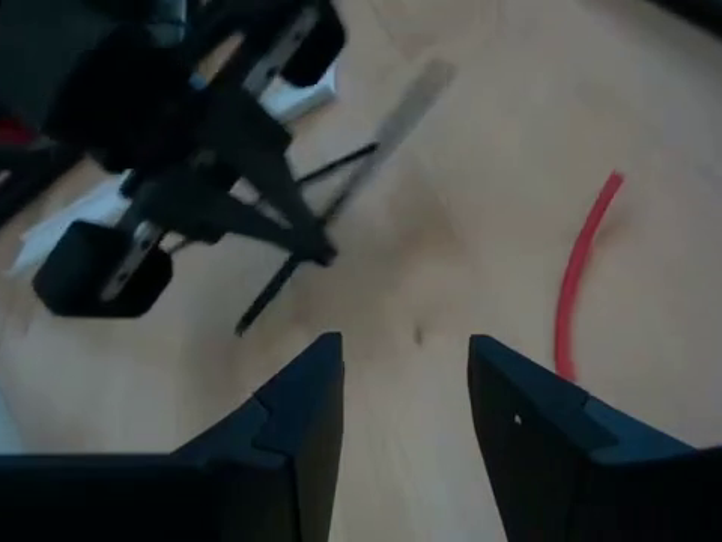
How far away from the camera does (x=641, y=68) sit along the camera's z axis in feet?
0.716

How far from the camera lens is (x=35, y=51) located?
15.8cm

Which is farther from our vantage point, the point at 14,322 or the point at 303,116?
the point at 14,322

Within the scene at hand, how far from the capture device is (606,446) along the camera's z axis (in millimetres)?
60

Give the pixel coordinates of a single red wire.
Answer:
[573, 273]

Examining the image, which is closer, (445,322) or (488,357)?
(488,357)

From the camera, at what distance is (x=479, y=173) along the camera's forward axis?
0.237 metres

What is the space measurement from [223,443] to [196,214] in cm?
16.7

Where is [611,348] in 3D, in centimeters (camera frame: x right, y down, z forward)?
(8.5, 2.6, 16.7)

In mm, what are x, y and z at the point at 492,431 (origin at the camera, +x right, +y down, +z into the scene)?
(23, 29, 87)

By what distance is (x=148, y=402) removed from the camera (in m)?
0.278

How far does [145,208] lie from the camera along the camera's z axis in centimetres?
20.8

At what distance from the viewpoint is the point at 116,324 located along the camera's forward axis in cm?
34.0

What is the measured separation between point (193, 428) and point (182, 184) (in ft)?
0.411

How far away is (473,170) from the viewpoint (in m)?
0.240

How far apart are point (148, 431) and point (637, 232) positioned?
25.7 centimetres

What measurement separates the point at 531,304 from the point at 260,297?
0.472ft
